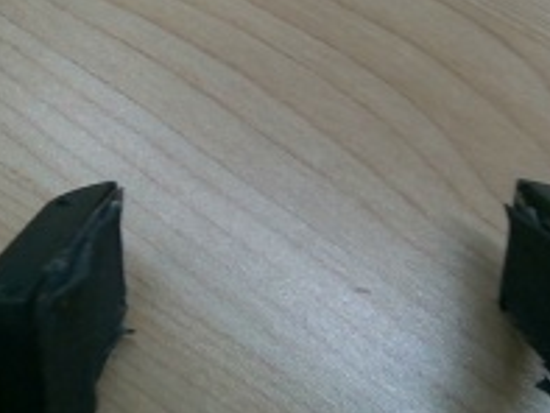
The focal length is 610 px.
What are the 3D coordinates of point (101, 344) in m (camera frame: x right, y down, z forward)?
(-0.023, 0.019, 0.082)

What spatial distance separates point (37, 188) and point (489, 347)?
88 millimetres

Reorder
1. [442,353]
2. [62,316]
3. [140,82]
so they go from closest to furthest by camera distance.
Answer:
[62,316] < [442,353] < [140,82]

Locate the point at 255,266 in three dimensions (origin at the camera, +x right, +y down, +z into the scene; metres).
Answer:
(-0.004, 0.011, 0.111)

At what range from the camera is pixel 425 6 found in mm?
135

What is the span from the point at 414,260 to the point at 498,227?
18mm

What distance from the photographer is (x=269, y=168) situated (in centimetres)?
11.9

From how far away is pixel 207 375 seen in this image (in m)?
0.10

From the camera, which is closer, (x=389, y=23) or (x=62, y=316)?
(x=62, y=316)

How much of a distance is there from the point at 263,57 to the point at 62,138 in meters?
0.04

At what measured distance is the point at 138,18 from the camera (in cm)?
13.3

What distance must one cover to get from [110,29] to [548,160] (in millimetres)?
96

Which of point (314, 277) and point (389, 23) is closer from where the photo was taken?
point (314, 277)

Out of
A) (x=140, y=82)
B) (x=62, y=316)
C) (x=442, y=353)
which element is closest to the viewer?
(x=62, y=316)

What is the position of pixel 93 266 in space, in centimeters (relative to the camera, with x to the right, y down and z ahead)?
(-2.3, 0.8, 7.8)

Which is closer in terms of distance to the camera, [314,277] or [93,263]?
[93,263]

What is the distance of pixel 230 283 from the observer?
0.359 ft

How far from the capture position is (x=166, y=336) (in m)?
0.11

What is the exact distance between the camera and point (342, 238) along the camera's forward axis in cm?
11.3

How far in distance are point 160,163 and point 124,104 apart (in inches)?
0.63

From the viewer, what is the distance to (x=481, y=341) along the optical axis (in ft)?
0.35

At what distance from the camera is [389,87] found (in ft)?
0.41
